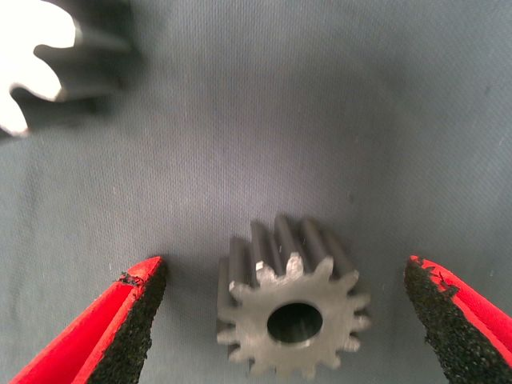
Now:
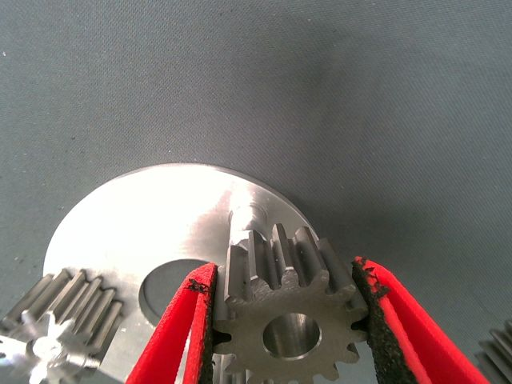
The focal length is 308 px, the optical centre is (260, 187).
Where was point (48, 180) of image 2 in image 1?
out of view
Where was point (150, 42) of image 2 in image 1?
out of view
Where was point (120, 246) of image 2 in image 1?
out of view
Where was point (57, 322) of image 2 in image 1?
out of view
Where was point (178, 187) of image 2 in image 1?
out of view
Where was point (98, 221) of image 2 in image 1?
out of view
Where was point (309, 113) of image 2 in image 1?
out of view
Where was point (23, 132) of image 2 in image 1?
out of view
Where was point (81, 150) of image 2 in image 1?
out of view
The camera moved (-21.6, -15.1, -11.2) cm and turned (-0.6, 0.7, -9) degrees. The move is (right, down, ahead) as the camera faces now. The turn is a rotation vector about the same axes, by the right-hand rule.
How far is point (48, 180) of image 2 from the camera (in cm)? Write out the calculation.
Same point in image 1: out of view, so can't triangulate
Estimated depth: about 13.2 cm
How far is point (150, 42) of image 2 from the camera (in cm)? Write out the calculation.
Same point in image 1: out of view, so can't triangulate
Estimated depth: about 11.6 cm
